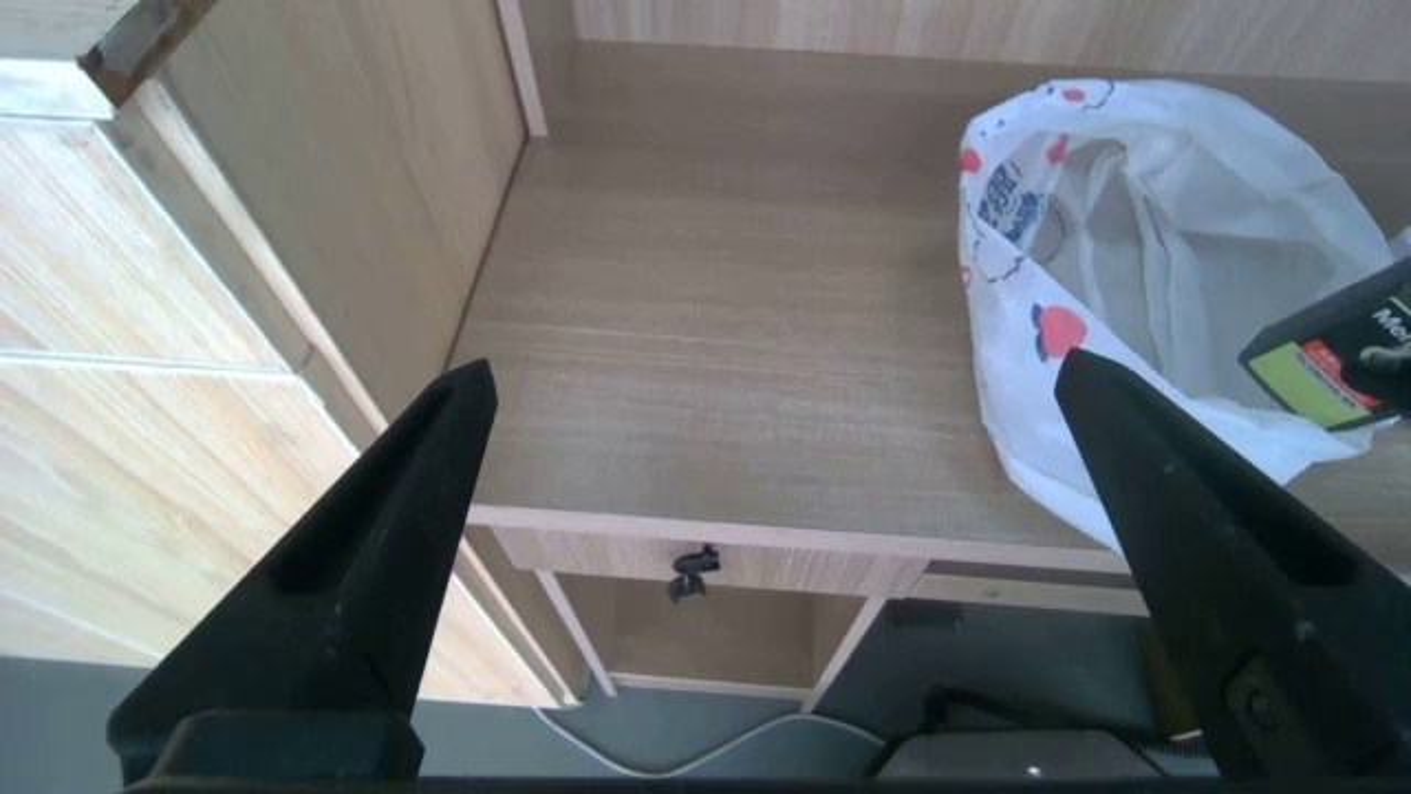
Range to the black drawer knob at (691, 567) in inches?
17.6 in

